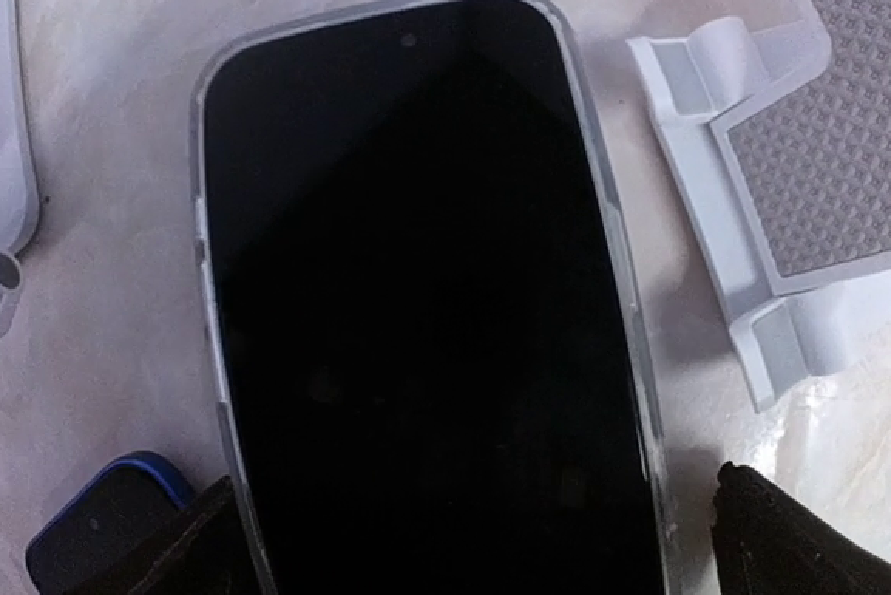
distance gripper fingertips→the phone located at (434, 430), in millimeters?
22 millimetres

